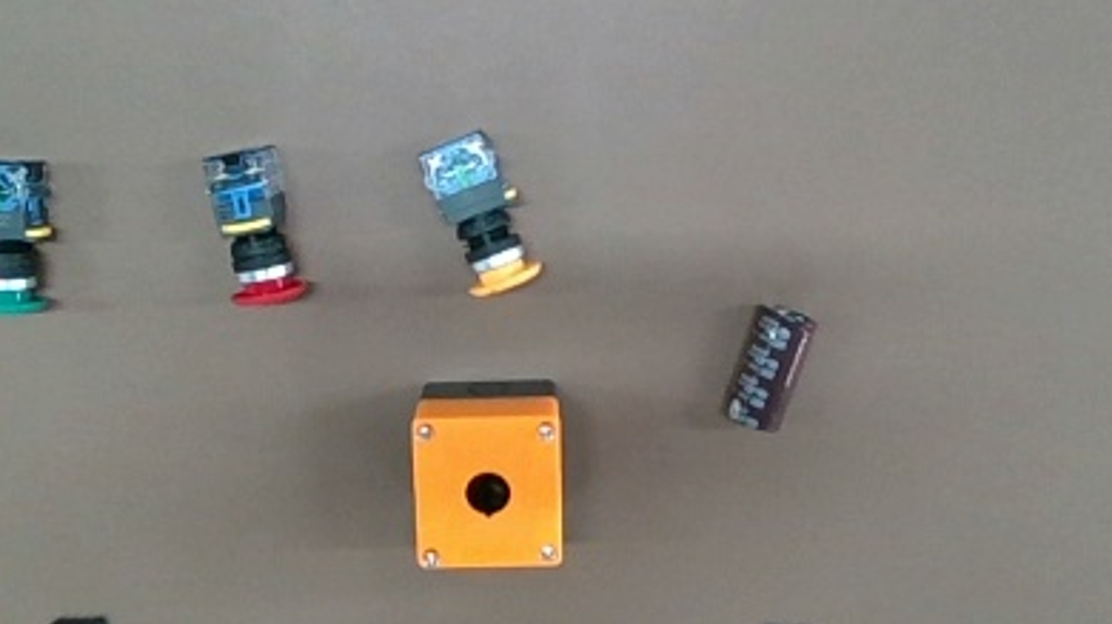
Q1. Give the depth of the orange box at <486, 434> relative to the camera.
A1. The range from the camera to the orange box at <486, 434> is 536 mm.

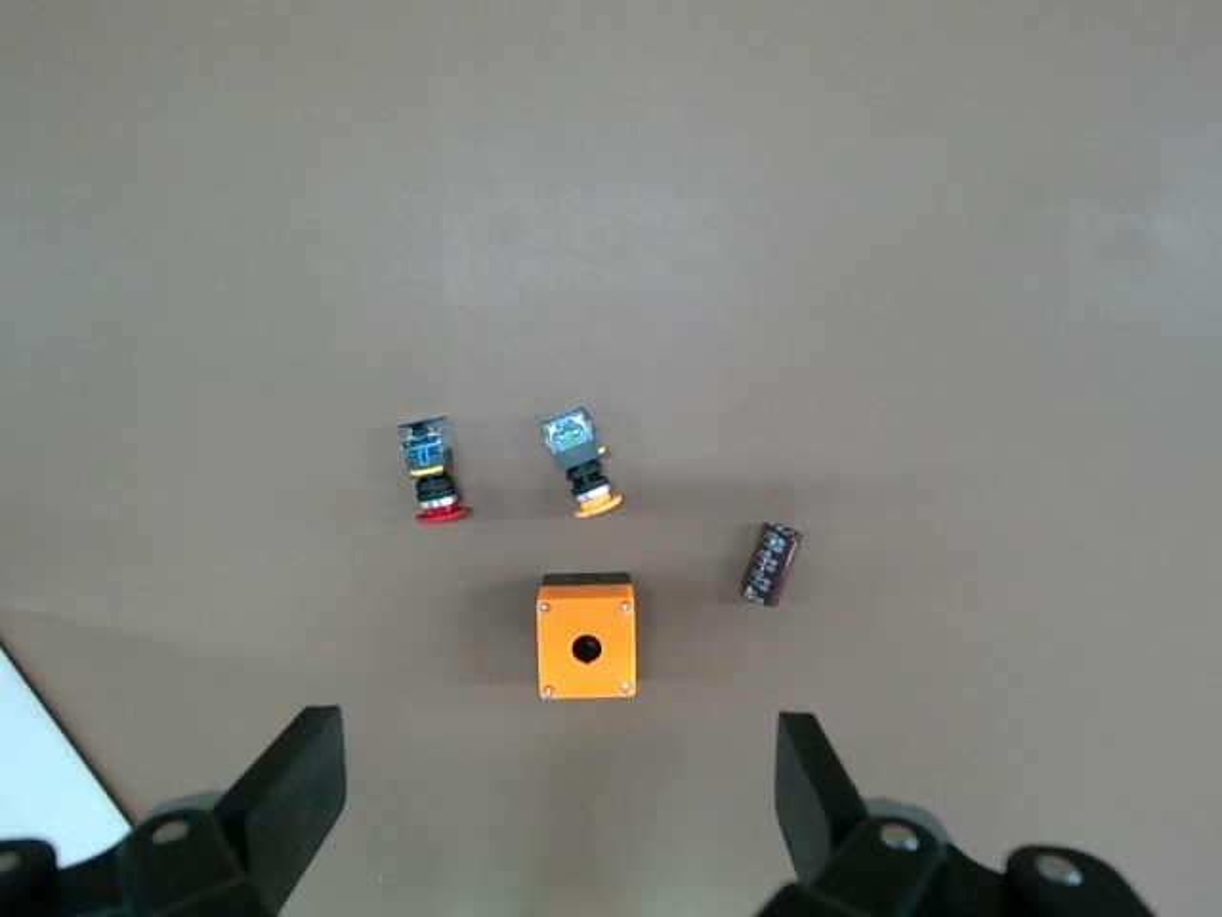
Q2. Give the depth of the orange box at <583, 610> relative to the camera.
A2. The range from the camera to the orange box at <583, 610> is 543 mm.

